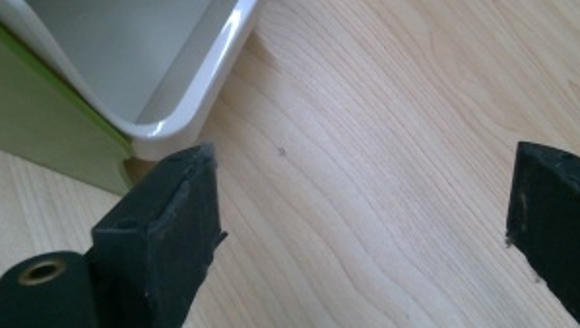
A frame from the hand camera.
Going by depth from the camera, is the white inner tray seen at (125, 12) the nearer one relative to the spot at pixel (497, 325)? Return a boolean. False
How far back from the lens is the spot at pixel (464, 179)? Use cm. 21.1 centimeters or so.
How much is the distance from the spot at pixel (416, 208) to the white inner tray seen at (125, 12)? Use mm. Approximately 177 millimeters.
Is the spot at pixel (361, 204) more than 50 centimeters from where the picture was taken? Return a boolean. False
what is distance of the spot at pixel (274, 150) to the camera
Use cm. Roughly 20.5 centimeters.
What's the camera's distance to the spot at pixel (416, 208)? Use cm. Approximately 20.2 centimeters.
